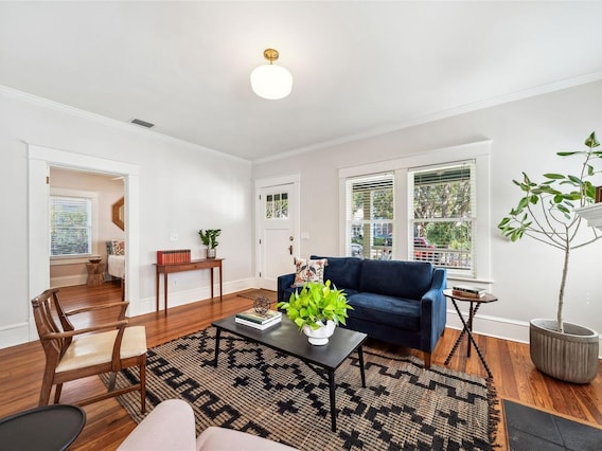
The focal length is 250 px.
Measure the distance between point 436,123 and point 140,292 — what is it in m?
4.79

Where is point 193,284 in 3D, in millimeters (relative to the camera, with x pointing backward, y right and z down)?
(-4347, -1879, 1025)

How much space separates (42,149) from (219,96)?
85.5 inches

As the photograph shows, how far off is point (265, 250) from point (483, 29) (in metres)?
4.42

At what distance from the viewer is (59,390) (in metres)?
1.49

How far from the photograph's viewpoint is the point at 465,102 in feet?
9.78

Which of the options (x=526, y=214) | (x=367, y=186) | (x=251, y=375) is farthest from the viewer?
(x=367, y=186)

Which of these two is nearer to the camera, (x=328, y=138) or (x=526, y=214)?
(x=526, y=214)

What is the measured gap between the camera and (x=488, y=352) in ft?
8.38

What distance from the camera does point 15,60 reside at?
2.22 metres

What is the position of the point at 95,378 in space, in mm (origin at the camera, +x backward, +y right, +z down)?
(-2094, -1731, 1291)

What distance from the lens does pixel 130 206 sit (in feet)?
11.9

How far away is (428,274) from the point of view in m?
2.85

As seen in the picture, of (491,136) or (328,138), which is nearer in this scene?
(491,136)

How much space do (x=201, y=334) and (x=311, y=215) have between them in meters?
2.54

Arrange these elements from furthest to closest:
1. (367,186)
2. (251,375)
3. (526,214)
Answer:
(367,186) → (526,214) → (251,375)

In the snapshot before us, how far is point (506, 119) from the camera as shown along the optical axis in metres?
2.85

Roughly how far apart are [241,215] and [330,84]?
10.8 feet

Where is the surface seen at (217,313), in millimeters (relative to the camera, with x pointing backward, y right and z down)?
(-3652, -1220, 1295)

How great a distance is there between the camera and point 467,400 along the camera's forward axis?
1812 mm

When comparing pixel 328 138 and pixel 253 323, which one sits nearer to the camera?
pixel 253 323

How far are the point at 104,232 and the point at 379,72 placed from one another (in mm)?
6761

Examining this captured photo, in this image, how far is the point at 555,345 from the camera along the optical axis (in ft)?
6.71
